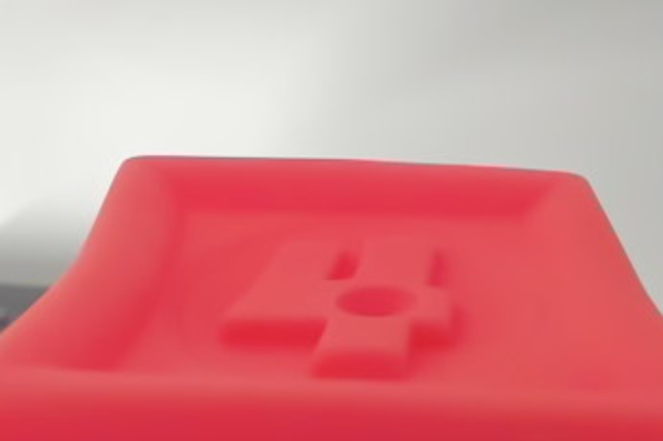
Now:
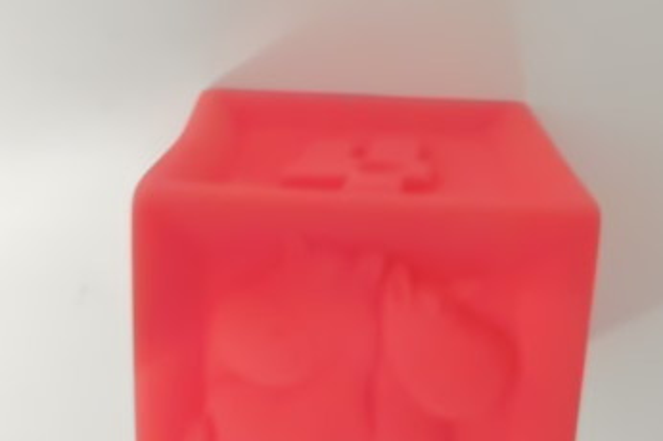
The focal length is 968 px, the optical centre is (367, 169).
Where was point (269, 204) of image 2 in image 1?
moved
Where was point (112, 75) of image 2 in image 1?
out of view
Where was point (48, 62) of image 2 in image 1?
out of view
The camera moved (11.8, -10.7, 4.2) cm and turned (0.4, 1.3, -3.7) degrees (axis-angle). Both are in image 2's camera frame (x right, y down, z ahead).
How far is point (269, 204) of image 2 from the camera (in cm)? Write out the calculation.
Same point in image 1: it moved, so can't triangulate
Depth by eye ~ 11.2 cm
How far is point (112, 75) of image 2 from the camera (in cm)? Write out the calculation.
Same point in image 1: out of view, so can't triangulate
Depth by eye ~ 15.8 cm
